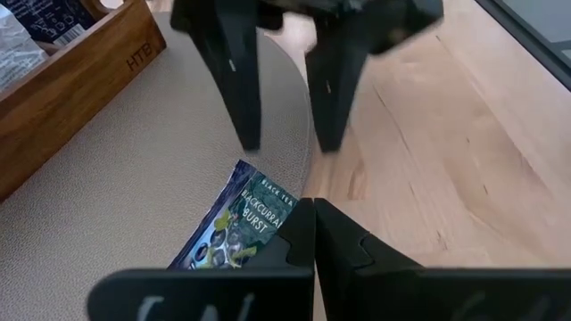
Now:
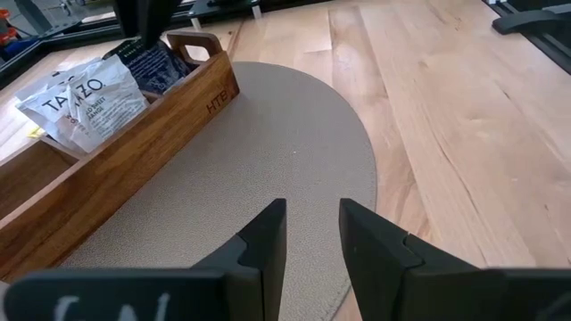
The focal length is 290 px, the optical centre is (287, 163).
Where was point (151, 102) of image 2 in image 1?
[50, 54]
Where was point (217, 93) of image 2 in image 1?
[137, 46]
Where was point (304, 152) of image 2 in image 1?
hidden
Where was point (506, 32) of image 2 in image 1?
out of view
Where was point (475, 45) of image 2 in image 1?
out of view
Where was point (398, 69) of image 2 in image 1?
hidden
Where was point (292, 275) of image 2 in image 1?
hidden
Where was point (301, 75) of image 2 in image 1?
hidden
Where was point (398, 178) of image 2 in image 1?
hidden
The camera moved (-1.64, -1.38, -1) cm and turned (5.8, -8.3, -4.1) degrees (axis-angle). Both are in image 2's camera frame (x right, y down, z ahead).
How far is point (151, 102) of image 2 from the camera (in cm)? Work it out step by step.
Match in image 1: (50, 54)
Lens distortion: small
Without the rotation = (50, 54) rotated by (-5.8, 8.3, 4.1) degrees = (125, 82)
Shift in x = 125 − 151 = -26 px
Pixels from centre = 125 − 287 = -162 px
Depth = (focal length × move right − pixels from centre × move ahead) / shift = (290 × (-1.64) − (-162) × (-1)) / (-26) = (-475.6 − 162) / (-26) = -637.6 / (-26) = 24.5 cm
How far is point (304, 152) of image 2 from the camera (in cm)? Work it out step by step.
Match in image 1: hidden, so can't triangulate
Depth by eye ≈ 23.7 cm
